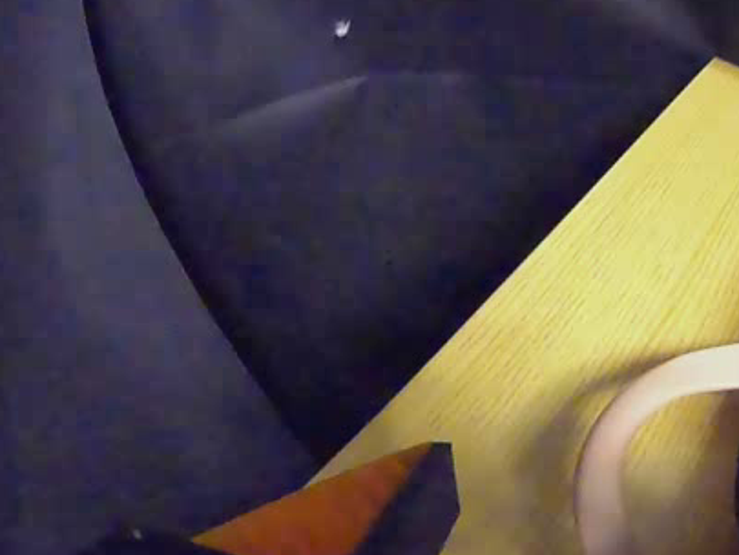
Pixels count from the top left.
- Give the depth of pixel (440, 150) relative to the camera. Report lengths in millimetres. No need to be exact. Digits only.
= 428
- need distance pixel (218, 252) to pixel (592, 97)
Report lengths in millimetres. No need to be exact. Digits only.
= 314
- distance camera pixel (218, 252)
Report lengths in millimetres. No need to be exact. Digits only.
= 419
- How far is pixel (619, 176) from me, looking through this camera (millimetres)? No need to be exact. Digits only.
= 303
- Work out how far pixel (458, 52) is from pixel (263, 223). Report lengths in millimetres. No need to be exact. Digits only.
= 198
